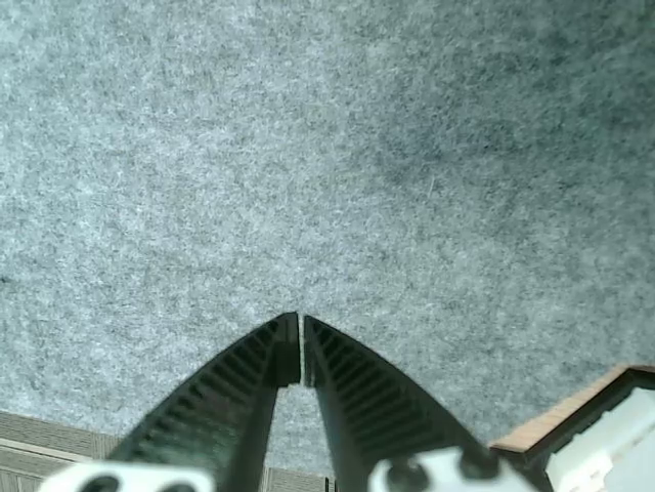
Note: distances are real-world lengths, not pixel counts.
range the point at (359,386) to the point at (198,92):
13 cm.
measured depth of the point at (244,242):
19 cm.
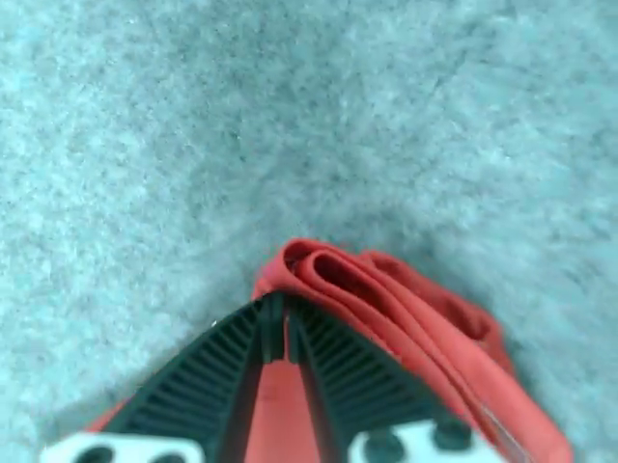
range the point at (58,342) to the point at (388,368):
13 cm.
measured depth of the point at (222,410):
9 cm.
